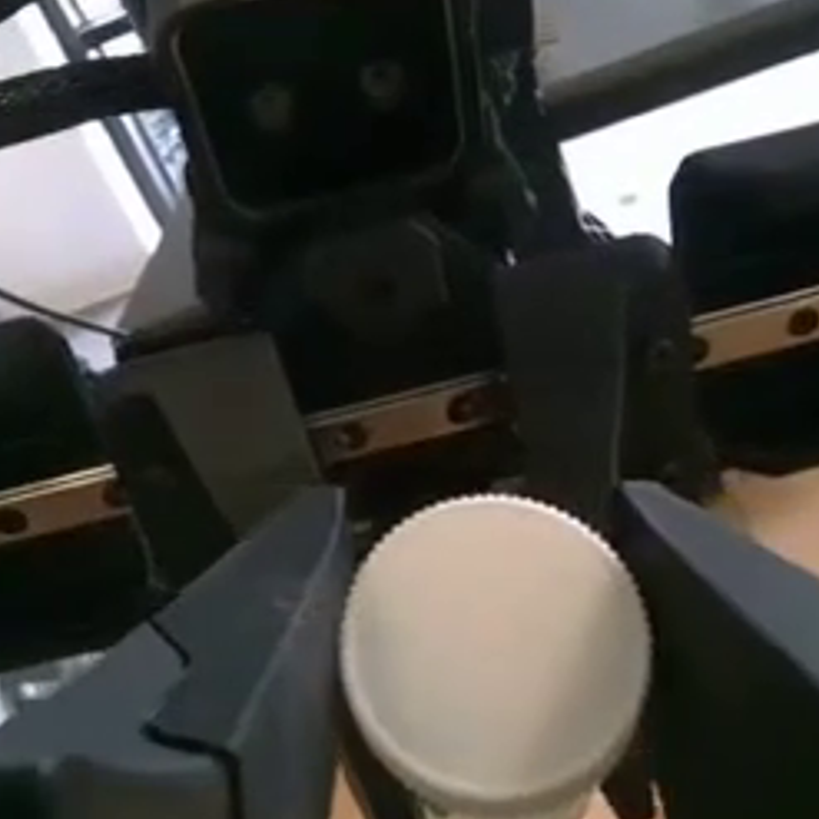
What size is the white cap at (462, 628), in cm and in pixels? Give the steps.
Real size ≈ 2.6 cm
Opposite edges: (379, 545), (604, 770)
Size in the image = sqrt((604 - 379)^2 + (770 - 545)^2) = 318 px
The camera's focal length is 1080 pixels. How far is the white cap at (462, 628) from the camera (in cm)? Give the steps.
Distance = focal length * real size / size in the image = 1080 * 2.6 / 318 = 8.8 cm
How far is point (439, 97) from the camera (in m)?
0.175
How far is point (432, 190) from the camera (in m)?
0.181
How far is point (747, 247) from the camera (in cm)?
18.8
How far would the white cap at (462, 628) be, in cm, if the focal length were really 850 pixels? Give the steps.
Distance = focal length * real size / size in the image = 850 * 2.6 / 318 = 6.9 cm
